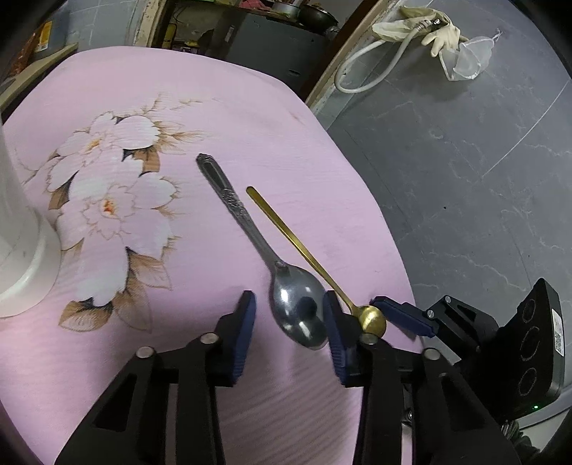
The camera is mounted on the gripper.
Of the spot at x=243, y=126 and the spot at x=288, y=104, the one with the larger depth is the spot at x=288, y=104.
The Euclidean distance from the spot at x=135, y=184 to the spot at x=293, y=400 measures 6.6 inches.
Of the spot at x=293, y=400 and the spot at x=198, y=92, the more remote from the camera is the spot at x=198, y=92.
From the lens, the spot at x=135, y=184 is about 4.8 inches away.
